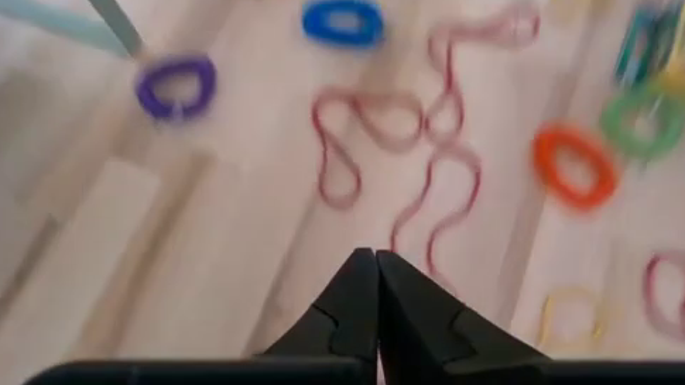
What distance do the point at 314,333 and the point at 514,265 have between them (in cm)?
24.4

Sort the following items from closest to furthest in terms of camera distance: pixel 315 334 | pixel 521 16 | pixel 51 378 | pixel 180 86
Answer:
pixel 51 378
pixel 315 334
pixel 180 86
pixel 521 16

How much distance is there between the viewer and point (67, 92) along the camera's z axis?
0.311 meters

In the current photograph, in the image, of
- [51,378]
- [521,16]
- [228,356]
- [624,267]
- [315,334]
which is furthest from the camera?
[521,16]

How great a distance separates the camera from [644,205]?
29.8 cm

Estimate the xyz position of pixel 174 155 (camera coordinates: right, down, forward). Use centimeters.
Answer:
(-11.1, -2.4, 29.8)

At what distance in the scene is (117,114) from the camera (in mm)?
306

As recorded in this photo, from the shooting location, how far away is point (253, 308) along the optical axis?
26.8 centimetres

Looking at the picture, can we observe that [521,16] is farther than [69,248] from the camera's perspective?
Yes

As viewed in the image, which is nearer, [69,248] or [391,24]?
[69,248]

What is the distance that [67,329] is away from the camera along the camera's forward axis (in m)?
0.261

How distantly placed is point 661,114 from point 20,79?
1.464 ft

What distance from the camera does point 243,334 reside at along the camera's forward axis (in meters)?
0.263

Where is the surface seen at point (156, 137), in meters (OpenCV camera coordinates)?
(-0.124, -0.037, 0.302)

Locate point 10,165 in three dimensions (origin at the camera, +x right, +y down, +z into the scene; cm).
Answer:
(-21.7, -1.7, 29.2)

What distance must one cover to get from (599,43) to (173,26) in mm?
314

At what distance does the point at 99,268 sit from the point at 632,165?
1.141ft

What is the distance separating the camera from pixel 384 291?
8.5 centimetres

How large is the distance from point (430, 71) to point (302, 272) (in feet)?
0.548

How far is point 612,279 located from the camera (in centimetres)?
28.2

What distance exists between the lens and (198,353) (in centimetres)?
25.9

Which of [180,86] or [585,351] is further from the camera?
[180,86]

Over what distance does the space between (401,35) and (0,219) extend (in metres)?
0.294
